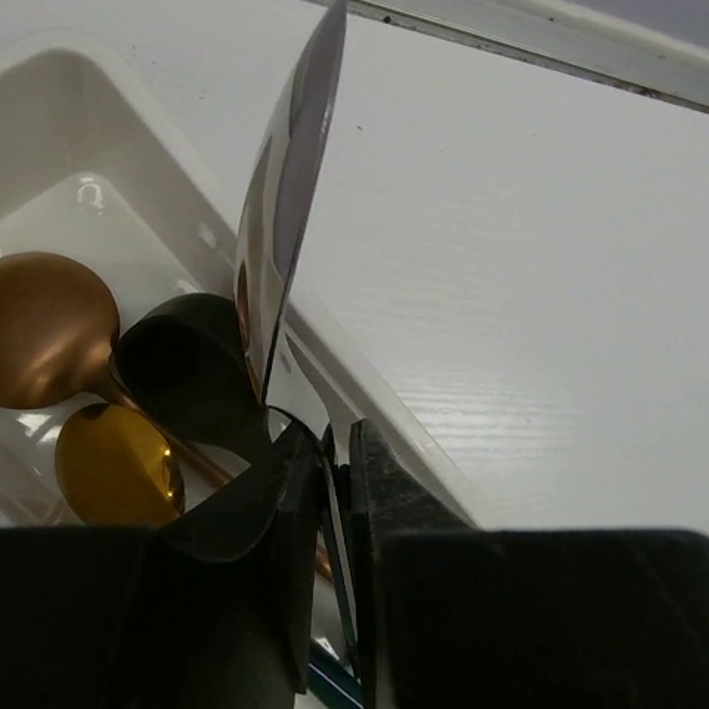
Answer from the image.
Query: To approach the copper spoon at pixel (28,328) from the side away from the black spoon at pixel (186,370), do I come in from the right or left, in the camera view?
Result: Left
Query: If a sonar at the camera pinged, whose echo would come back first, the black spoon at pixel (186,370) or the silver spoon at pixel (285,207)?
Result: The silver spoon
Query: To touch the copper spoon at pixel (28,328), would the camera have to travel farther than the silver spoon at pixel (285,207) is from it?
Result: Yes
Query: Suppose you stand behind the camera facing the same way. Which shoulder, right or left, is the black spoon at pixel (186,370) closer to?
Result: Left
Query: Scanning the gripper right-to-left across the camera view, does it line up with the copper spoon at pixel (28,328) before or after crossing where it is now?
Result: After
